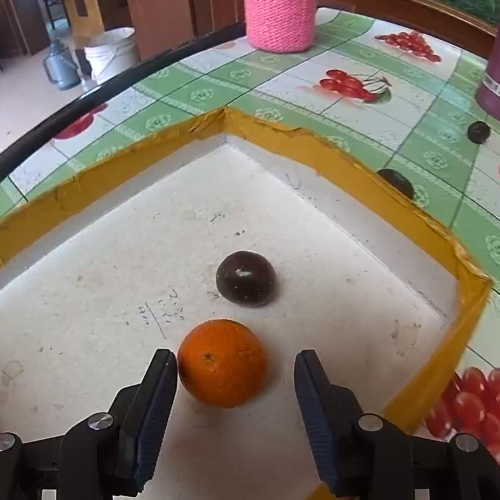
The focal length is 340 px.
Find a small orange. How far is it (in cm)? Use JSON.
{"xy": [221, 359], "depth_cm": 11.8}
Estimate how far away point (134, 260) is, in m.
0.176
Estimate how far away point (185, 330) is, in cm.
15.5
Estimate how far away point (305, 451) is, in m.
0.123
